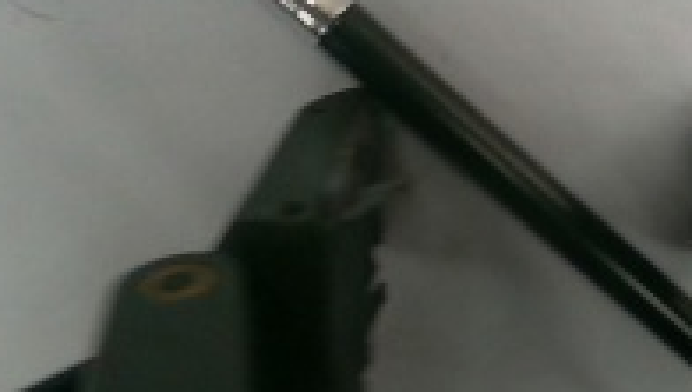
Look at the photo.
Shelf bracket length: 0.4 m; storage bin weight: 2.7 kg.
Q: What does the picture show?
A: A blurry close-up shows a dark gripper-like part next to a glossy black rod with a silvery end, on a pale grey surface.
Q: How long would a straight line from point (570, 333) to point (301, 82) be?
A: 0.053 metres
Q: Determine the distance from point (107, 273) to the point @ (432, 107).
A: 0.054 metres
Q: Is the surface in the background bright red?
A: No, the surface is pale grey.
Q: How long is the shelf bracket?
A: The shelf bracket is 0.4 m long.
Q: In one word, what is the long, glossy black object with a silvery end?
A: Pen
